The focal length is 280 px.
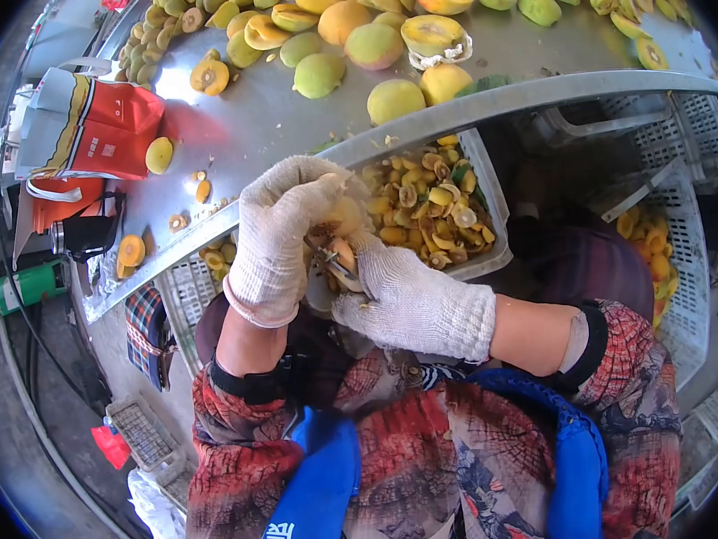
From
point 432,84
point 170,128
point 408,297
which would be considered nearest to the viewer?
point 408,297

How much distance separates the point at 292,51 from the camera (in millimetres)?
258

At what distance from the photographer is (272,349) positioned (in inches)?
8.46

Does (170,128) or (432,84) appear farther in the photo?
(170,128)

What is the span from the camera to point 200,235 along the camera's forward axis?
29.7cm

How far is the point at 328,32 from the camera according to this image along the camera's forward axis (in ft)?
0.790

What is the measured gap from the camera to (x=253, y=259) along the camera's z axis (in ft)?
0.521

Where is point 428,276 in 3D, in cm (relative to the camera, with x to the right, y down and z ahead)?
(4.8, 0.5, 18.5)

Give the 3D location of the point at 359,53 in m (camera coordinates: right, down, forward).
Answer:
(0.000, -0.229, 0.227)

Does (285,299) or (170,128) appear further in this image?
(170,128)

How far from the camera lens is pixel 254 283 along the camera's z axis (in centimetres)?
16.4

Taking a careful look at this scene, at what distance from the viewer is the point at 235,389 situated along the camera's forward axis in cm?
20.0

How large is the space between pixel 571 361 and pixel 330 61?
0.362 metres

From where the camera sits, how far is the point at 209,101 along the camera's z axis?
1.089ft

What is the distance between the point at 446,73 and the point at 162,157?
44.5 cm

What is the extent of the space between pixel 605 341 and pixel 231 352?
0.286m

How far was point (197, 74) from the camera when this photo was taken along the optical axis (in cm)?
27.5

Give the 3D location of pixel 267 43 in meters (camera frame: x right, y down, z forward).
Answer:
(-0.116, -0.288, 0.247)

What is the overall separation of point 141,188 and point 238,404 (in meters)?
0.478

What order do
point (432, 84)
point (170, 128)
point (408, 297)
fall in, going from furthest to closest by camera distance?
point (170, 128), point (432, 84), point (408, 297)

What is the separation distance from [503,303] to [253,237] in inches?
6.63

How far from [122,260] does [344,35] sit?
535mm
